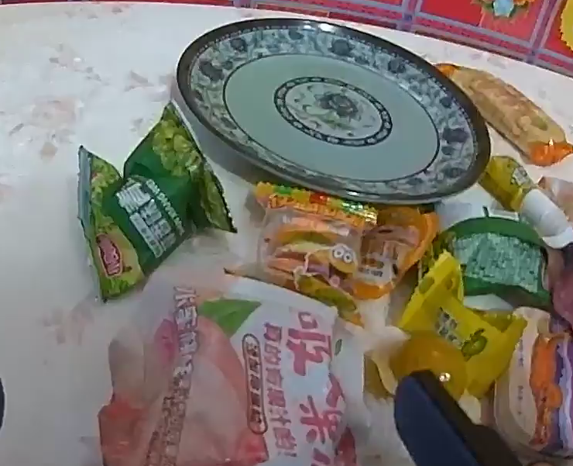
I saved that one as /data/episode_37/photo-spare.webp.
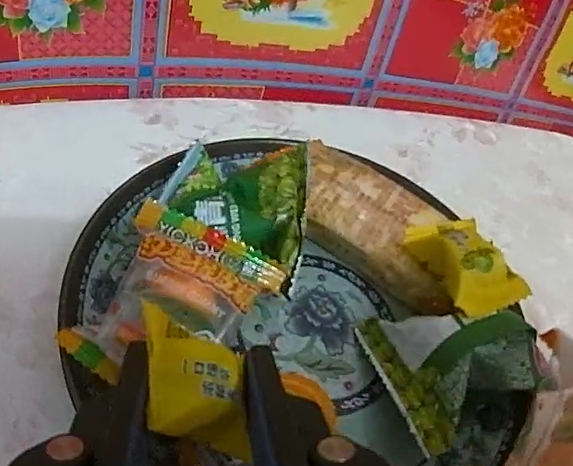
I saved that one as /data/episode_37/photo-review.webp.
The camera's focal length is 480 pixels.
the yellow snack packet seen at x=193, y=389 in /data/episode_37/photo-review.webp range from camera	108 mm.
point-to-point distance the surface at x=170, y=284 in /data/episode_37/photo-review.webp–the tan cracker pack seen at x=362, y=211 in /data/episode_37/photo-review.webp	86 mm.
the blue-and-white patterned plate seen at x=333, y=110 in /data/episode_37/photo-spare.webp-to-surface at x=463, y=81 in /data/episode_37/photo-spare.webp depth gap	44 mm.
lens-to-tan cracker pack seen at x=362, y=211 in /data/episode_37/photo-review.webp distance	185 mm.
